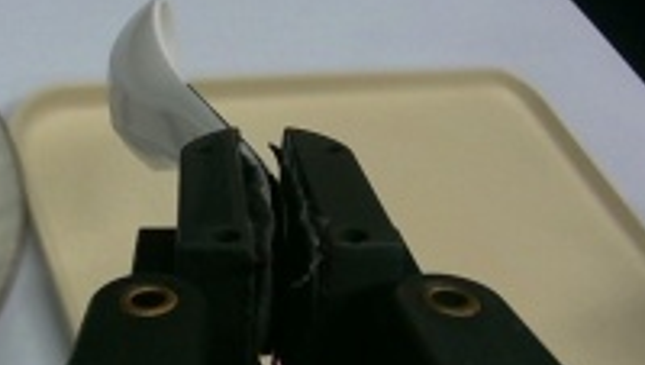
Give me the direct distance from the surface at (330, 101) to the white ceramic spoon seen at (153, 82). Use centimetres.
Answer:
25.7 centimetres
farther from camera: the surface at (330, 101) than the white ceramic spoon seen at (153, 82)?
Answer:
yep
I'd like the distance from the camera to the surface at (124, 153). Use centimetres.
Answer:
30.3 centimetres
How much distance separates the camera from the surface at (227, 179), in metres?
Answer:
0.094 metres
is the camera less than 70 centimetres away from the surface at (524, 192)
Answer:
yep
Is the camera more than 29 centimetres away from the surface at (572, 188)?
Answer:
yep
